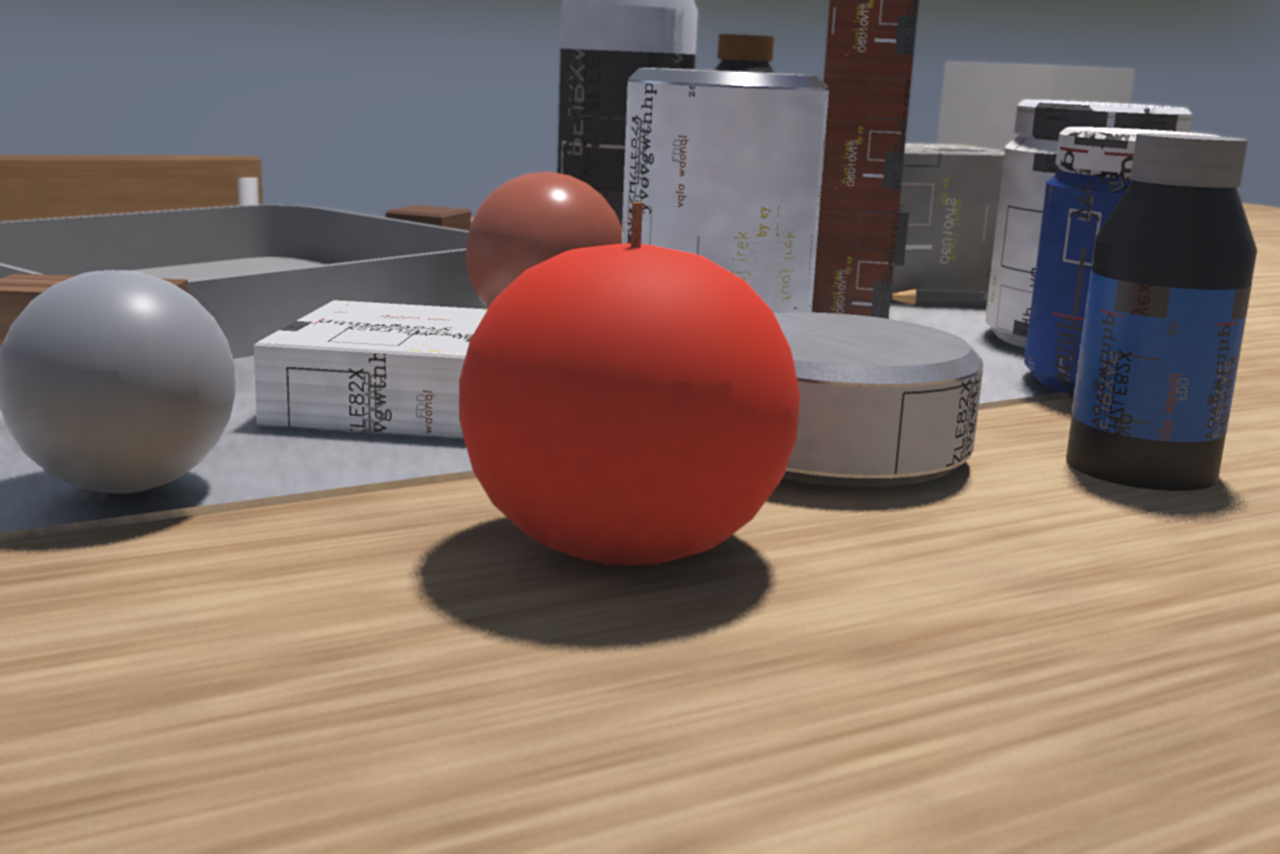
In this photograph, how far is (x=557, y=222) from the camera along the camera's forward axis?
513 millimetres

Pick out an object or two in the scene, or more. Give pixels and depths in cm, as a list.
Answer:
- box (366, 370): 39.3 cm
- can (880, 400): 35.7 cm

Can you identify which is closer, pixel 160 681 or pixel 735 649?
pixel 160 681

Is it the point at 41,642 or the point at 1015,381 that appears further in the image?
the point at 1015,381

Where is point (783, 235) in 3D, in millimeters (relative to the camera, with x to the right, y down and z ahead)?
(52, -69, 469)

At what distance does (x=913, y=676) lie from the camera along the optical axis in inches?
10.21

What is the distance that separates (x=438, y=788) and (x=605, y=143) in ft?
1.38

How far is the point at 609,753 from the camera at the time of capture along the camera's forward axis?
226mm

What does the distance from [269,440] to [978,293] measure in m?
0.39

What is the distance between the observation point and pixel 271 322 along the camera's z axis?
494 mm

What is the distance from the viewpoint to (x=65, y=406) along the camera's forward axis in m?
0.31

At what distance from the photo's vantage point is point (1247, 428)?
0.46 metres

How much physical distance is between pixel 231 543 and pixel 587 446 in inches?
3.88

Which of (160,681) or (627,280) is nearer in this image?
(160,681)

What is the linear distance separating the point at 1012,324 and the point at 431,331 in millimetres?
268

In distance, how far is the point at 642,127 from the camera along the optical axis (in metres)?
0.47

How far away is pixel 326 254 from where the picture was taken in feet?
2.27

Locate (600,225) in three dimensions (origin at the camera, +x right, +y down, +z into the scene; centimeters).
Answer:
(-1.6, -8.1, 52.3)
